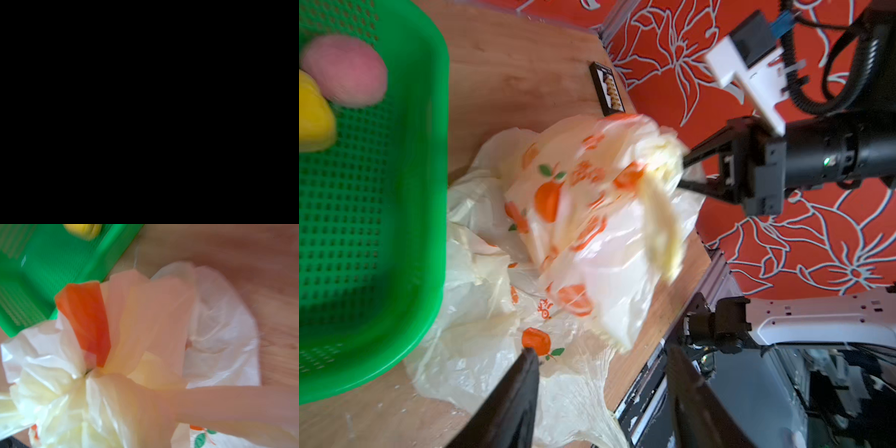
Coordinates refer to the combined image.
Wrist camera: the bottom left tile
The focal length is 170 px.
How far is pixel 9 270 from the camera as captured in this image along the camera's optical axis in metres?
0.375

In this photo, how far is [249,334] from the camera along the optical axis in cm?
27.6

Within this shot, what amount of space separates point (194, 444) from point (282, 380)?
0.564 feet

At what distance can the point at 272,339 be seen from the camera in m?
0.280

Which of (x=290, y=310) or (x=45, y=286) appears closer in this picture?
(x=290, y=310)

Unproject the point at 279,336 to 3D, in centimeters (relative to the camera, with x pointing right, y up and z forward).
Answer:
(20.4, -0.2, 27.8)

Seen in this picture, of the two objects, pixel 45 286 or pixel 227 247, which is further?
pixel 45 286

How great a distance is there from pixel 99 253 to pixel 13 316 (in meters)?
0.203

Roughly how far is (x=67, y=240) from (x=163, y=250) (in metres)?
0.216

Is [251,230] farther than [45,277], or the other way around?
[45,277]

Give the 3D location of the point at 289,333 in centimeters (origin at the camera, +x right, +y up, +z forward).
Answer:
(21.7, 0.3, 27.5)

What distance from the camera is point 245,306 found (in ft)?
0.946

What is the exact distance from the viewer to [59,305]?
0.289 feet

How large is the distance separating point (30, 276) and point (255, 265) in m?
0.467

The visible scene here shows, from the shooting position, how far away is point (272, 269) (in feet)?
0.941

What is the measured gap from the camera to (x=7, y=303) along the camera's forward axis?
1.035ft

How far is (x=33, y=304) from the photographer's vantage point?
36.2cm
